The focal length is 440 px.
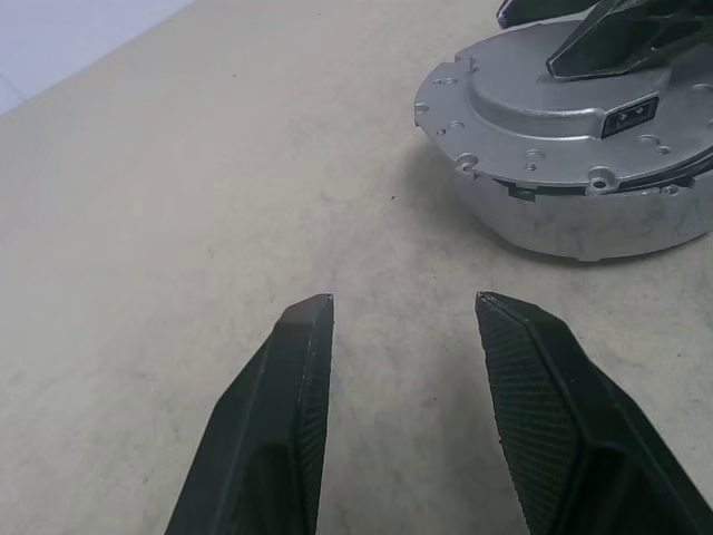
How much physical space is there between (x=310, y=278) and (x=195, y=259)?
0.180 ft

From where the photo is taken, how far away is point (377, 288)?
143 mm

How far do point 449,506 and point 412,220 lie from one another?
95 millimetres

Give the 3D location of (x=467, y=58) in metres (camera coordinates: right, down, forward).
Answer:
(0.037, -0.072, 0.146)

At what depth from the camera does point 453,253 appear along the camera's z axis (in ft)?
0.471

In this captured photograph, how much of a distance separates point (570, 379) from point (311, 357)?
0.040m

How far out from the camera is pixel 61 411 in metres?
0.147

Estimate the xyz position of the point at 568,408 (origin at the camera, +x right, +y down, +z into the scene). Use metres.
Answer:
(0.030, 0.020, 0.062)

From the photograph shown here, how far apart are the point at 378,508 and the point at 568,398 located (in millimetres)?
58

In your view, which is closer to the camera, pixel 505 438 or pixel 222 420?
pixel 222 420

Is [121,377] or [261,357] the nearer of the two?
[261,357]

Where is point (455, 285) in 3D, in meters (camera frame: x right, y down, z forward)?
(0.030, 0.004, 0.135)

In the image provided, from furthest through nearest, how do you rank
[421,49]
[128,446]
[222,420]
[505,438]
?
[421,49] > [128,446] > [505,438] > [222,420]

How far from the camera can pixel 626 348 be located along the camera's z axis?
0.110 metres

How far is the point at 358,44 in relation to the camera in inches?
10.20

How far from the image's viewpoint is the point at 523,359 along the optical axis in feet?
0.252

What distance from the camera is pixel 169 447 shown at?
12.7 centimetres

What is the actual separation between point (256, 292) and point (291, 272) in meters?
0.014

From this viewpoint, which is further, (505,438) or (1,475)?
(1,475)

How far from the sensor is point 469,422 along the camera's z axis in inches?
4.17

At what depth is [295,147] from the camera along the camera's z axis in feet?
0.688

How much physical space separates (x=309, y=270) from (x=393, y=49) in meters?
0.155

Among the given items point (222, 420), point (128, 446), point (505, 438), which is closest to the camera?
point (222, 420)
